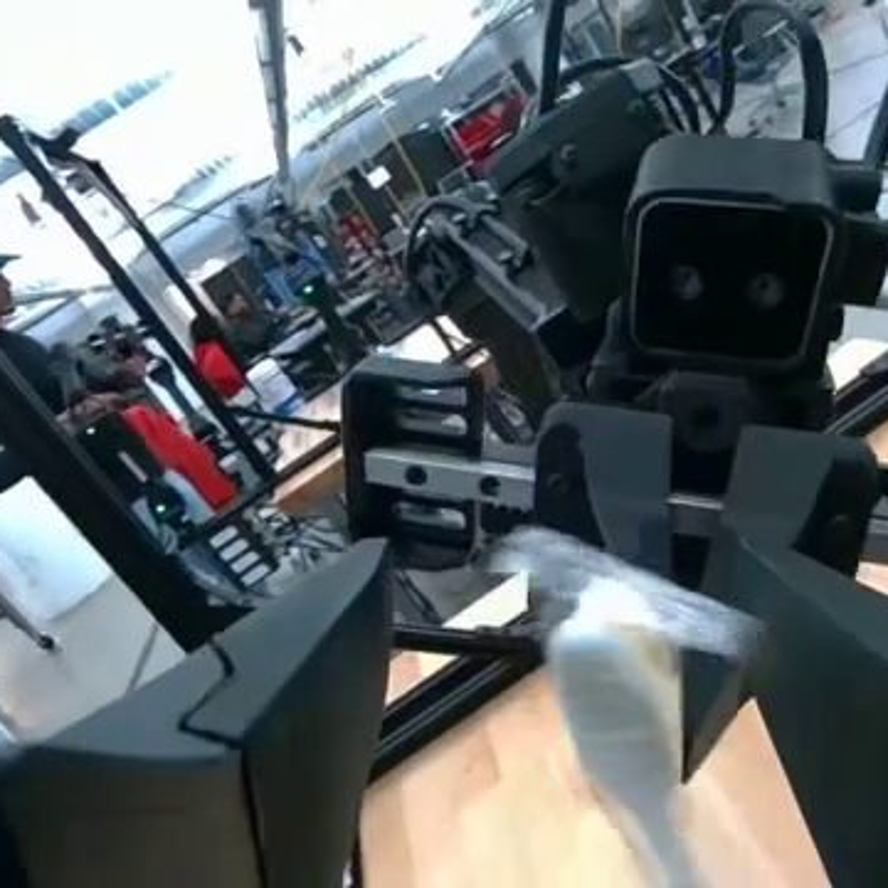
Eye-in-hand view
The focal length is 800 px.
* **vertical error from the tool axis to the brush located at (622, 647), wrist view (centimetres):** 0.5 down
